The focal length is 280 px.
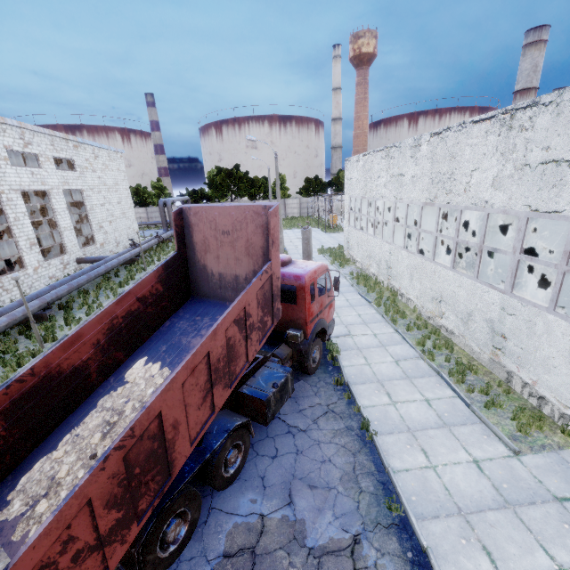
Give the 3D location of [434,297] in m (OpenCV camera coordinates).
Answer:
(6.50, 0.52, 12.42)

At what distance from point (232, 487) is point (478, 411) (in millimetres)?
6677

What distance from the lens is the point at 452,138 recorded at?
34.3 ft

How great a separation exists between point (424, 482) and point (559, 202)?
7.30 m

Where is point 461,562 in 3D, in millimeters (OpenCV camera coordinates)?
(3022, 4742, 4871)

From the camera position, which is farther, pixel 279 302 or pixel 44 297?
pixel 44 297

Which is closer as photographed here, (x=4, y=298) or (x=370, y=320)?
(x=370, y=320)

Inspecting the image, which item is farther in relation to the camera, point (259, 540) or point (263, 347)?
point (263, 347)

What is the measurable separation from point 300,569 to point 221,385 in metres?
3.39

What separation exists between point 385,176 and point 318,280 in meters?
7.49

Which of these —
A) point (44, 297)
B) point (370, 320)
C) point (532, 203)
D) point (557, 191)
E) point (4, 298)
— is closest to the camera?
point (557, 191)

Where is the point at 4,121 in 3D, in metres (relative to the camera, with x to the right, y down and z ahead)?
(-18.11, -10.56, 18.42)

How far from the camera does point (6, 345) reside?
41.9ft

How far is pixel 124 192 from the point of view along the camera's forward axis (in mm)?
34656

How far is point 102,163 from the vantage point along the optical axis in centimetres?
3036

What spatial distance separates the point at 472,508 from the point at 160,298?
826 cm

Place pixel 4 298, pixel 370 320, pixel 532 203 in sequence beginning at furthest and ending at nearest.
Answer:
pixel 4 298
pixel 370 320
pixel 532 203

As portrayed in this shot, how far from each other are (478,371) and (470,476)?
14.0 ft

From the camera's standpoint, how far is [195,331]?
708 cm

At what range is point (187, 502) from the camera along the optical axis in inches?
202

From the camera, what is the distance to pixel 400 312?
13625mm

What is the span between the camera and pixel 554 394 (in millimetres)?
7441

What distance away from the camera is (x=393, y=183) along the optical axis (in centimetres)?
1532
